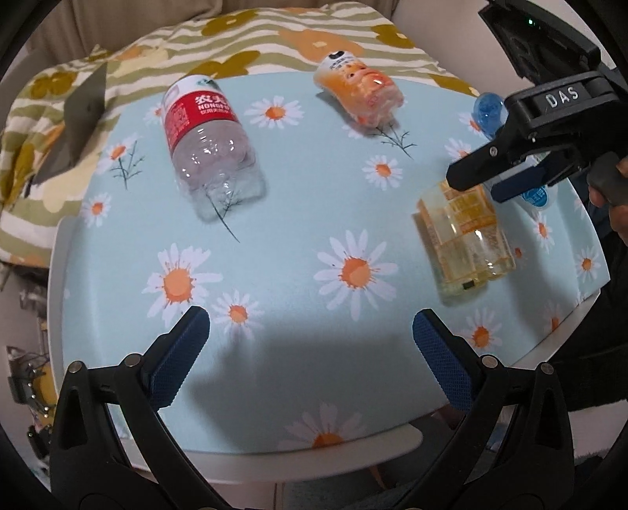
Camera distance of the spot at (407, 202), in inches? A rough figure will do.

~8 inches

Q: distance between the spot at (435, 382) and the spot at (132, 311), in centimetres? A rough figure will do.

~24 centimetres

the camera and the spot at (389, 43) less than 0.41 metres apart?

no

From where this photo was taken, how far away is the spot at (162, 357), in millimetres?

~67 millimetres

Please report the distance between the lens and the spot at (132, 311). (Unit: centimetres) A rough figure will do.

~14 centimetres

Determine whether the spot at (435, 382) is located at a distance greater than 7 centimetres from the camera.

yes

